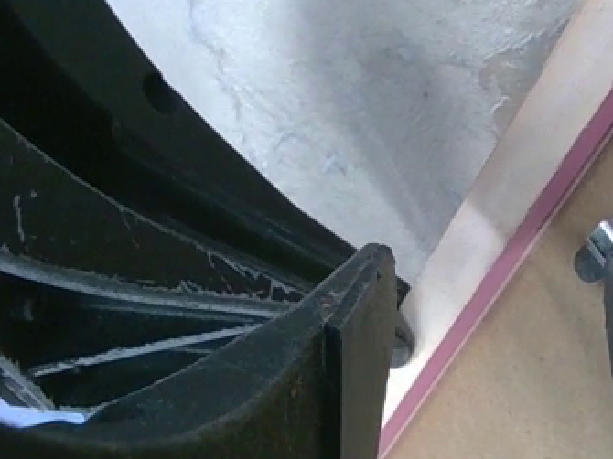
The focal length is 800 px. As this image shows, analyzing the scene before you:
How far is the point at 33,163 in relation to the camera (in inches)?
5.54

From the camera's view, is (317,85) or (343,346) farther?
(317,85)

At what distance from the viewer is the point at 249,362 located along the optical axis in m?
0.095

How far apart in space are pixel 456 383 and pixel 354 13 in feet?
0.350

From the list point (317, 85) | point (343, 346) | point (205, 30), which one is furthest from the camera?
point (205, 30)

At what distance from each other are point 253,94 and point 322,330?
0.198 metres

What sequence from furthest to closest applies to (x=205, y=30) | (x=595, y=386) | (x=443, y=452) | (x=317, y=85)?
(x=205, y=30) → (x=317, y=85) → (x=443, y=452) → (x=595, y=386)

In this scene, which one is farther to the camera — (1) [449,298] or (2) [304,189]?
(2) [304,189]

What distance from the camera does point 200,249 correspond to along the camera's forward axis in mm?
162

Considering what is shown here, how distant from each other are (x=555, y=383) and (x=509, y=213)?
4.1 centimetres

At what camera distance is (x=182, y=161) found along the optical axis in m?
0.166

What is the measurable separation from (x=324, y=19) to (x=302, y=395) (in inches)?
6.84

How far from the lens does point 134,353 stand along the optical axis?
7.02 inches

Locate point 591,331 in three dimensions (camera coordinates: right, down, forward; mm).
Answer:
(58, 21, 157)

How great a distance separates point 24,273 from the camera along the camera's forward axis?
0.140m

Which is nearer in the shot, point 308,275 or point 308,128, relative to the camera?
point 308,275

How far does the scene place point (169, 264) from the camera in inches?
6.20

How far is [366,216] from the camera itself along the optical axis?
0.239m

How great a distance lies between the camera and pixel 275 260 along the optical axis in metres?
0.178

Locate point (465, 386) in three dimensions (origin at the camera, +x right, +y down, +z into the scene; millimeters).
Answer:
(40, 39, 197)

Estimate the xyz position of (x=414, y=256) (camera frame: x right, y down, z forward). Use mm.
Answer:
(30, 8, 222)

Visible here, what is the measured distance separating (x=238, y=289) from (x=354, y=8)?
0.100 m
